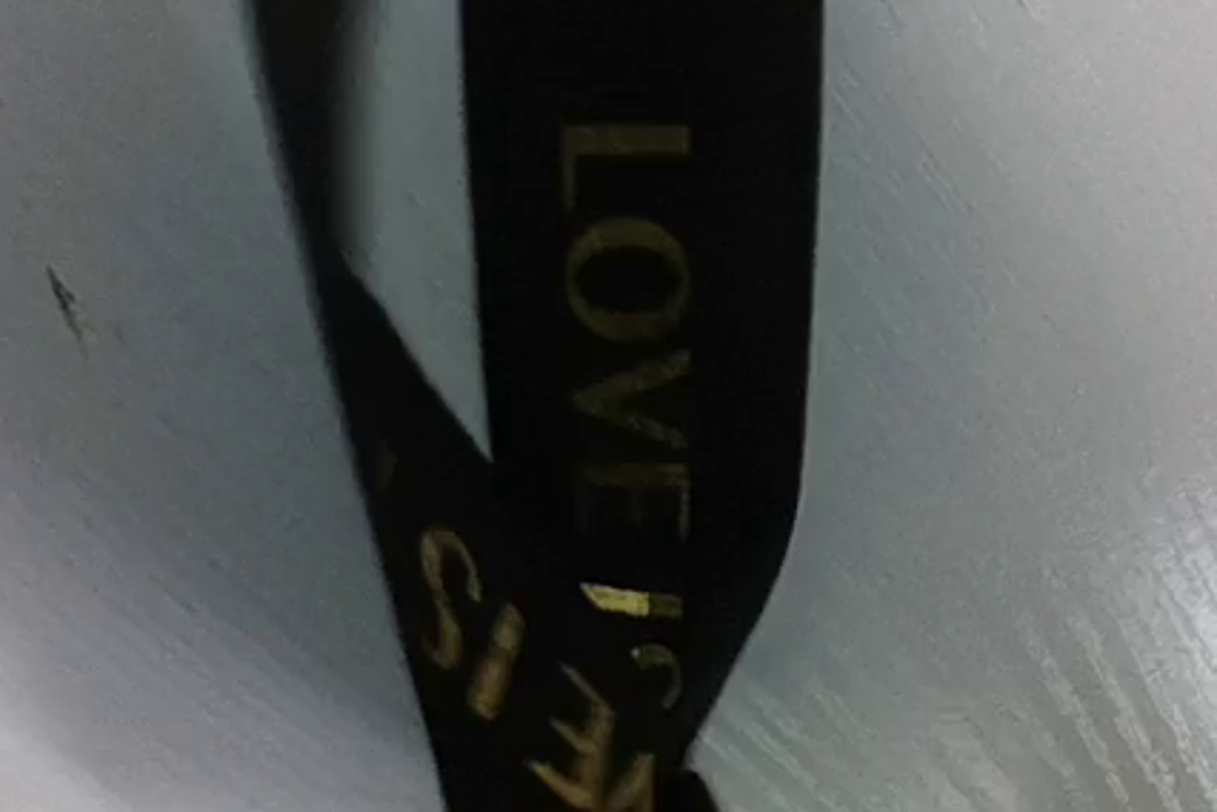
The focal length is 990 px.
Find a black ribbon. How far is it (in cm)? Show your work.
Pixel: (581, 573)
Opposite edges: (321, 314), (807, 314)
Size in the image = 807 - 321 = 486 px
Real size ≈ 3.8 cm
Depth = focal length · real size / size in the image = 990 · 3.8 / 486 = 7.7 cm
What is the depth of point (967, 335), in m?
0.075
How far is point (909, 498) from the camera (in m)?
0.081
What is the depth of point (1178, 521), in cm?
8.2
